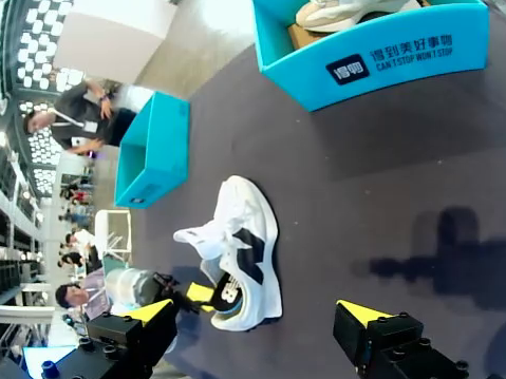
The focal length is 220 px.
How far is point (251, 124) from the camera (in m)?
0.466
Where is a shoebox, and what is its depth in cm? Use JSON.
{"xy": [154, 144], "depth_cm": 55.4}
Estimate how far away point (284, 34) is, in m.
0.367
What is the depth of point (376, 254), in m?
0.287
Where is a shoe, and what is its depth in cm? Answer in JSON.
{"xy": [235, 244], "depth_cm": 36.2}
